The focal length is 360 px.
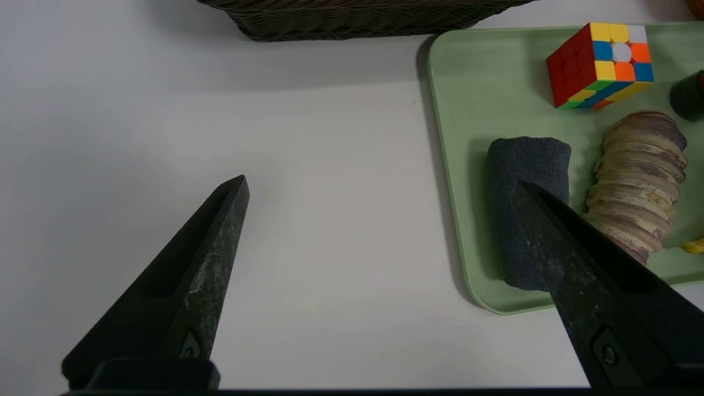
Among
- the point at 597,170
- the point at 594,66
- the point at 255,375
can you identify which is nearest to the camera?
the point at 255,375

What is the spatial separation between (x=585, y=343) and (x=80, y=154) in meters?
0.357

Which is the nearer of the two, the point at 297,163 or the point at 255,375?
the point at 255,375

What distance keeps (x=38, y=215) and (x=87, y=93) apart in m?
0.108

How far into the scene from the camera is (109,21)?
0.317 meters

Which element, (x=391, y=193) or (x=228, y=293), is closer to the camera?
(x=228, y=293)

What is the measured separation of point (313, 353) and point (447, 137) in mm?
224

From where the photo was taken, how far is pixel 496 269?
0.314 metres

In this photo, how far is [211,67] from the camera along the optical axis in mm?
321

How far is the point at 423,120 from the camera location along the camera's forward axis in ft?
1.101

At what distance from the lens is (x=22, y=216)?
0.909ft

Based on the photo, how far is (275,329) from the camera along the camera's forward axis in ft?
0.932

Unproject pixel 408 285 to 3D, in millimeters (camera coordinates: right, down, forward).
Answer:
(49, 73, 304)

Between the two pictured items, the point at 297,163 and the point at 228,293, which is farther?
the point at 297,163

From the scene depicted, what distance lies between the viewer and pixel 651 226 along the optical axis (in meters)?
0.292

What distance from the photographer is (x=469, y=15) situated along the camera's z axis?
1.022 feet

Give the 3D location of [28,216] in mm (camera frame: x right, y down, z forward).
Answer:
(-256, 13, 278)

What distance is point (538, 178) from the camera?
0.286 m

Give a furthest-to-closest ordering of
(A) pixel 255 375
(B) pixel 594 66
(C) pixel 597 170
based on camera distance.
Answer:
1. (C) pixel 597 170
2. (B) pixel 594 66
3. (A) pixel 255 375

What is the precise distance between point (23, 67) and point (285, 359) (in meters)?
0.331

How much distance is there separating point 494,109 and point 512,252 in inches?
5.66

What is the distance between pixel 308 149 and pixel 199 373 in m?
0.269

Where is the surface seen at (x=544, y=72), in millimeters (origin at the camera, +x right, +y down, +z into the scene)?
(198, -131, 360)
